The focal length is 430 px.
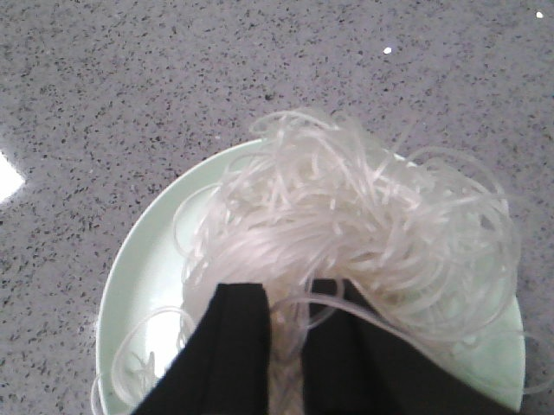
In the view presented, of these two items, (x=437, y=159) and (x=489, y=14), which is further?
(x=489, y=14)

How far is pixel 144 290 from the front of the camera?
20.5 centimetres

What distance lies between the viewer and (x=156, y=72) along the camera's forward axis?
0.883 feet

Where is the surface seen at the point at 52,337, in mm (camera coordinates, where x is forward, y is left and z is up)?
(209, 108, -68)

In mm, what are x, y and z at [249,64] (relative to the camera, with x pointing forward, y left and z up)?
(269, 15, 84)

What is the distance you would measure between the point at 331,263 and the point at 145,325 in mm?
113

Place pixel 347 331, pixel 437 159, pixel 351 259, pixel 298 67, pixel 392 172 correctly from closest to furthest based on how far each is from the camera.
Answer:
1. pixel 347 331
2. pixel 351 259
3. pixel 392 172
4. pixel 437 159
5. pixel 298 67

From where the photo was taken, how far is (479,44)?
268mm

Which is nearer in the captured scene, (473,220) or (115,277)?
(473,220)

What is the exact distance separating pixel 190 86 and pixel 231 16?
0.060 meters

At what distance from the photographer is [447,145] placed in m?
0.241

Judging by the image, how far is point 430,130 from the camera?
245 millimetres

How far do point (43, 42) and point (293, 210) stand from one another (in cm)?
23.7

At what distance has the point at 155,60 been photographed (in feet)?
0.894

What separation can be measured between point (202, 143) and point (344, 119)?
0.084 metres

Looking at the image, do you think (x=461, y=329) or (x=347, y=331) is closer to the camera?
(x=347, y=331)

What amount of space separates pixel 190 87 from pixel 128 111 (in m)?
0.040

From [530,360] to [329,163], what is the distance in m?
0.139

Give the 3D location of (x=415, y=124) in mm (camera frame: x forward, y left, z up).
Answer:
(247, -82, 42)

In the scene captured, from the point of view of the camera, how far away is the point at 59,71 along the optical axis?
272 mm

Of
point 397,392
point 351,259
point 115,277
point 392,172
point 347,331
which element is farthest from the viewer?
point 115,277

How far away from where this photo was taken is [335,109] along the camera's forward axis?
0.831 feet

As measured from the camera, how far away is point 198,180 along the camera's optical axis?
0.720ft
